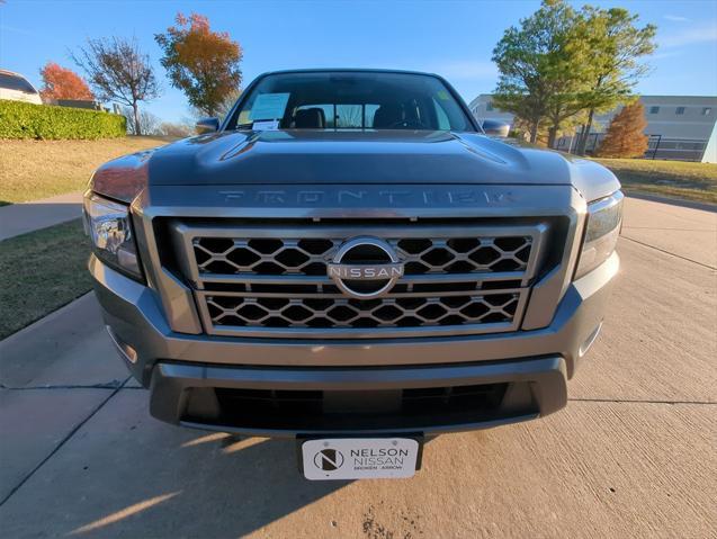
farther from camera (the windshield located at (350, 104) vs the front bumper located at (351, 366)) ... The windshield
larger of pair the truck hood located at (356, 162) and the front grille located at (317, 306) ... The truck hood
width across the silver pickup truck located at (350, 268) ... 5.1ft
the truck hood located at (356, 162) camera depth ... 4.5ft
